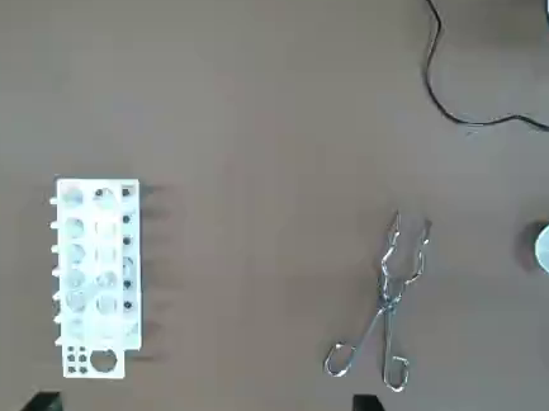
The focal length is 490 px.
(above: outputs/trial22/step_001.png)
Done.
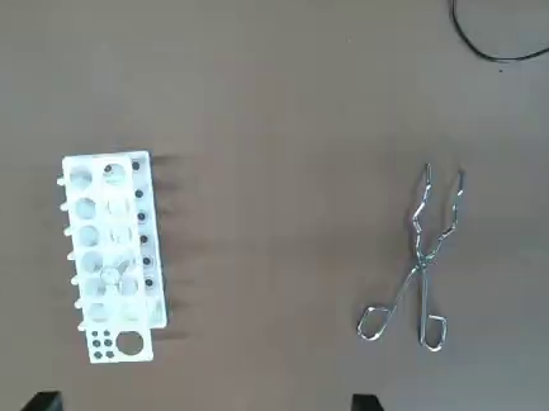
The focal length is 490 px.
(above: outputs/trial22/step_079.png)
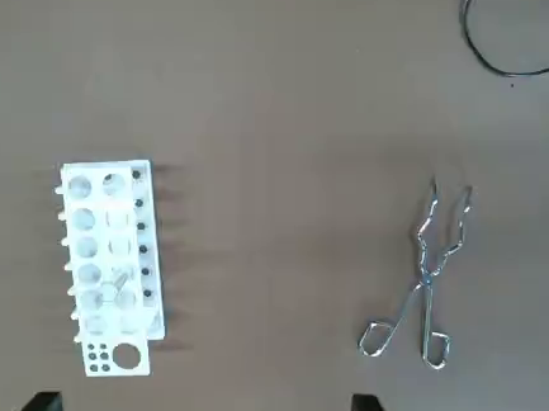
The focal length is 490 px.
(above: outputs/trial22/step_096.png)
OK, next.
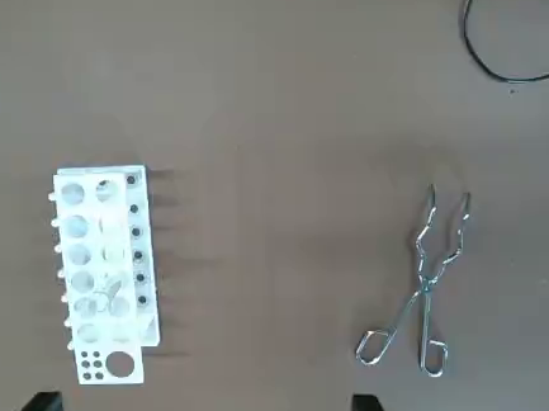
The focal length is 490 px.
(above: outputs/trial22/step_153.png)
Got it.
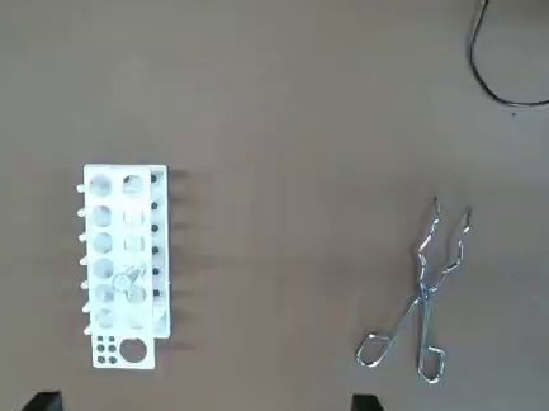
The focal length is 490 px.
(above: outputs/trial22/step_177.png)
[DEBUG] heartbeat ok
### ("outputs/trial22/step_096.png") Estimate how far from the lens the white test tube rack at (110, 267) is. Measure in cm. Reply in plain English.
Close to 50.0 cm.

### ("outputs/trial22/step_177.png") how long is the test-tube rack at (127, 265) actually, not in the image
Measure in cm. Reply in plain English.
It comes to about 22.5 cm.

